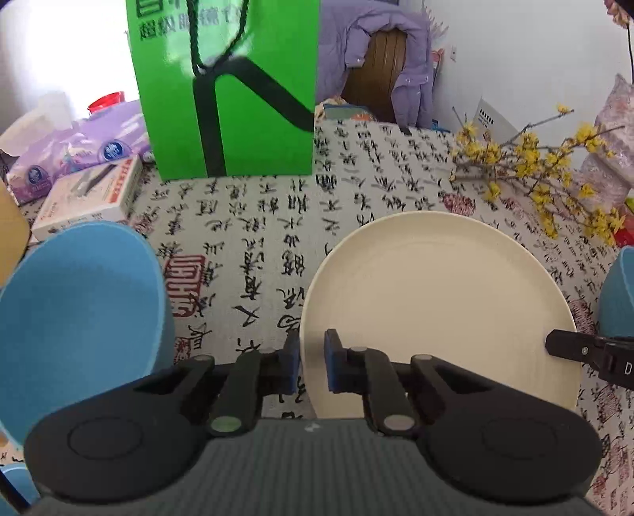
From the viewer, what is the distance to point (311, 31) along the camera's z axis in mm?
182

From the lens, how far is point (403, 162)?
32.4 centimetres

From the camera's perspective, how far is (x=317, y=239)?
0.793 ft

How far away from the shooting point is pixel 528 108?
77.5cm

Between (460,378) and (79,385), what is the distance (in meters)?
0.22

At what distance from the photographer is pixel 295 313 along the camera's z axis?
20.1 centimetres

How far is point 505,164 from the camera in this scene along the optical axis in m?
0.29

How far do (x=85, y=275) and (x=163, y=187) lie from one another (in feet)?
0.49

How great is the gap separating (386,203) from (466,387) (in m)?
0.22

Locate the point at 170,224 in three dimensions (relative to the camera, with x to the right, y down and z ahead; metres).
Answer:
(-0.130, -0.036, 0.246)

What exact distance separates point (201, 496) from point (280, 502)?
0.046ft

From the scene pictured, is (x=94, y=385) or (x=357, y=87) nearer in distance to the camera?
(x=94, y=385)

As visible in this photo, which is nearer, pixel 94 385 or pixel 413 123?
pixel 94 385

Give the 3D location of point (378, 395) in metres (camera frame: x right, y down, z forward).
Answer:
(0.017, 0.034, 0.070)

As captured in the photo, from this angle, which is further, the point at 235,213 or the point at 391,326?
the point at 235,213

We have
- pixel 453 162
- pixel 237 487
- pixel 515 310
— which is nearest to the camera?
pixel 237 487

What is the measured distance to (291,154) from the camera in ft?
0.90

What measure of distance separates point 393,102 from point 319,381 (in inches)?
33.90

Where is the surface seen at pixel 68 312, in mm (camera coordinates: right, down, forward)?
(-177, 35, 158)

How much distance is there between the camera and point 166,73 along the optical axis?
0.644 ft

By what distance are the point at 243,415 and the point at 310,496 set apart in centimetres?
2.7

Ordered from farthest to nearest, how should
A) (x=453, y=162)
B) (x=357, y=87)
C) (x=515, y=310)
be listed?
(x=357, y=87) > (x=453, y=162) > (x=515, y=310)

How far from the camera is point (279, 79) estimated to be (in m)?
0.21
